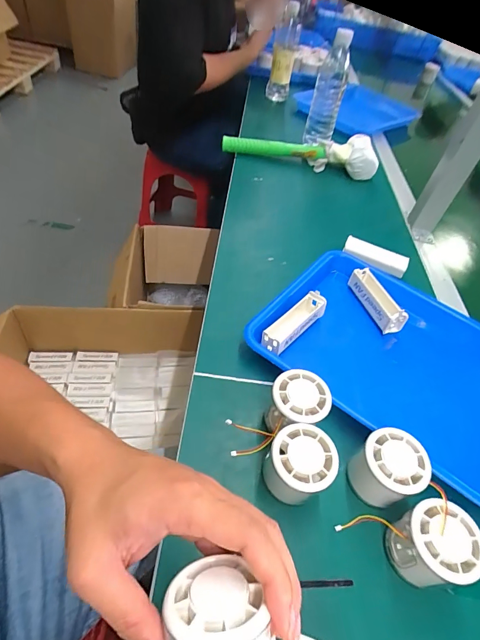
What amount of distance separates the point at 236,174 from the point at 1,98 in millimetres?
2298

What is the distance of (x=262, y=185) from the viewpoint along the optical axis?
717 millimetres

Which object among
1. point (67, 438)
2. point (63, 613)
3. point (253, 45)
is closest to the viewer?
point (67, 438)

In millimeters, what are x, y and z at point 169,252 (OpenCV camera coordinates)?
(-224, -216, 1160)

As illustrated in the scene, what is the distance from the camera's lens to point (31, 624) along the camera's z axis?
1.185 feet

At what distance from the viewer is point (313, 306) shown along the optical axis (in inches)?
19.01

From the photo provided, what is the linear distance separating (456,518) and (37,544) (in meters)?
0.422

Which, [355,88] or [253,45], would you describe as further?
[355,88]

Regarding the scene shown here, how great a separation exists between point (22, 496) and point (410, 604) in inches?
16.46

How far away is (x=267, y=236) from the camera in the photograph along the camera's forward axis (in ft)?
1.990

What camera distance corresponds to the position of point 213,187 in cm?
142.8

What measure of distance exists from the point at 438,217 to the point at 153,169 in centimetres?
108.8

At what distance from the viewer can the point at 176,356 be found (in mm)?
982

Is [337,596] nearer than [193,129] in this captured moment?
Yes

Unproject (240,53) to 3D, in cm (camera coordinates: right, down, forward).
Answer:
(0.1, -67.5, 92.1)

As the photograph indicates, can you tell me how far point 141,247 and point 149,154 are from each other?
451 millimetres

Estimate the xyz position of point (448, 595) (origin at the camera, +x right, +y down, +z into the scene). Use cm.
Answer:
(17.7, 23.3, 30.8)

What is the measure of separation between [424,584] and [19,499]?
1.414 feet

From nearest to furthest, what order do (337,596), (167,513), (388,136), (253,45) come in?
(167,513) → (337,596) → (253,45) → (388,136)

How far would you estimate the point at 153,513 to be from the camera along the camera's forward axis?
19.9cm

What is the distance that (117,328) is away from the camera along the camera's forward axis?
904 millimetres

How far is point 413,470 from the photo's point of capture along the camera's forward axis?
0.318m
